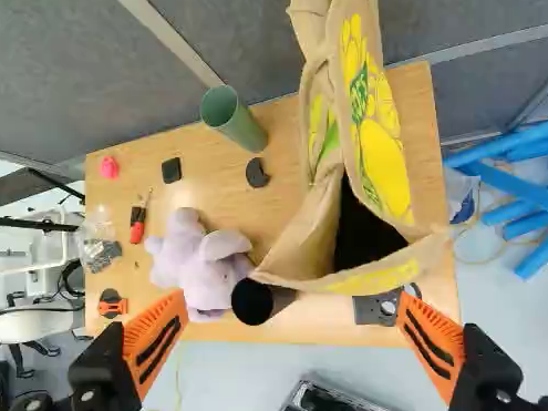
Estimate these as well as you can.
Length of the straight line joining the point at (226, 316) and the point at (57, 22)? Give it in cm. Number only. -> 69.2
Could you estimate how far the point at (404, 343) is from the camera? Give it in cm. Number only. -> 50.7
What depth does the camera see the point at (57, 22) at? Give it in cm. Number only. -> 53.9
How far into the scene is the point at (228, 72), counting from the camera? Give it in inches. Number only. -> 26.9
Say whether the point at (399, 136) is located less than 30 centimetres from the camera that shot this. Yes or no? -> no
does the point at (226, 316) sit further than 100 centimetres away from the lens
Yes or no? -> no
